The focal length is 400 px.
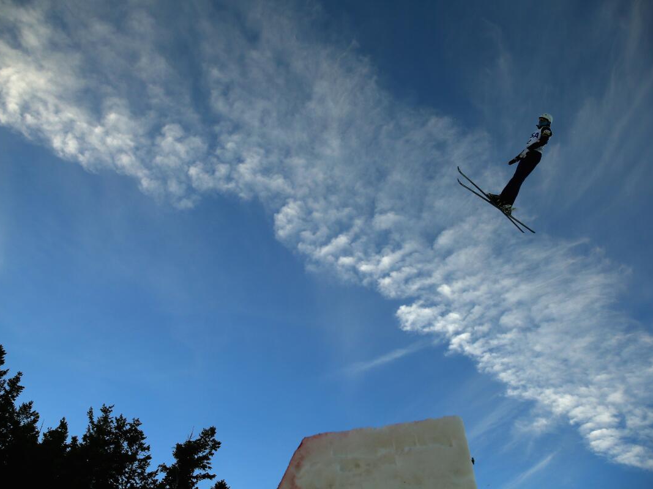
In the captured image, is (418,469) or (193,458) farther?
(193,458)

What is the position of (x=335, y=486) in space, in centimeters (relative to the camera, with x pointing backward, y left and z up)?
(-432, -9, -264)

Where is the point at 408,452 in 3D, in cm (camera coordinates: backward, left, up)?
(-426, -87, -222)

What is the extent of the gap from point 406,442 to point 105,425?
31652 mm

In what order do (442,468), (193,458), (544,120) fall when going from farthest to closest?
1. (193,458)
2. (544,120)
3. (442,468)

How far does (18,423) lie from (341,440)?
3716cm

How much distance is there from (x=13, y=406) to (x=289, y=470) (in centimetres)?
3607

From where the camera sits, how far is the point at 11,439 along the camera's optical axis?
2789 cm

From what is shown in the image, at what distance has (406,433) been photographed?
4393mm

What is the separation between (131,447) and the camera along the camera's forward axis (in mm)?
27660

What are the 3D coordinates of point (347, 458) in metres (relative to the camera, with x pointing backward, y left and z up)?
(-4.48, -0.23, -2.42)

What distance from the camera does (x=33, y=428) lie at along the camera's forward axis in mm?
29111

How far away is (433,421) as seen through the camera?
4326mm

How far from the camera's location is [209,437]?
27.0 metres

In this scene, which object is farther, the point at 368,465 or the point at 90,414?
the point at 90,414

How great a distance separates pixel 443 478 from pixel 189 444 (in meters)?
27.0

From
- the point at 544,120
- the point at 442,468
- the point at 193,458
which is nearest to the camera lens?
the point at 442,468

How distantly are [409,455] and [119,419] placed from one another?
31.5 metres

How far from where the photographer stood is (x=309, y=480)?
4460 millimetres

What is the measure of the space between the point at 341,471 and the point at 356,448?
0.29 meters

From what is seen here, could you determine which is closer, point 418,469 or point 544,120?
point 418,469

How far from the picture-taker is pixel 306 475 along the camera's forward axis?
4.50 meters

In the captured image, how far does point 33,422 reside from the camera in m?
30.7
